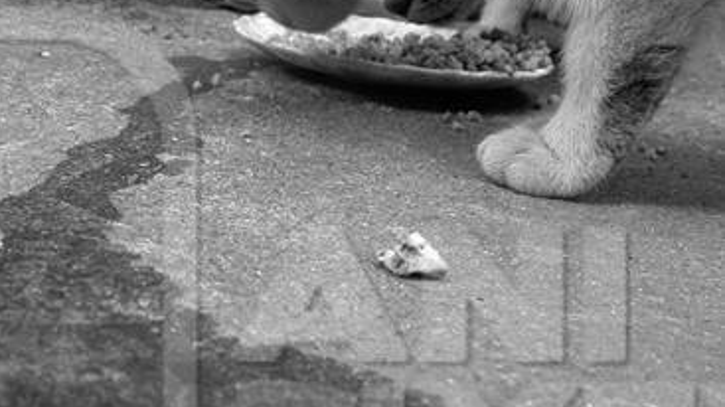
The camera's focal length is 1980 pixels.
the pile of cat food at (447, 52) tip-to-tip length ... 12.3 cm
length estimate for the white plate at (366, 68) ... 16.3 cm
the white plate at (366, 68) depth estimate ... 100.1 cm
the pile of cat food at (447, 52) distance from lens ... 104.6 cm
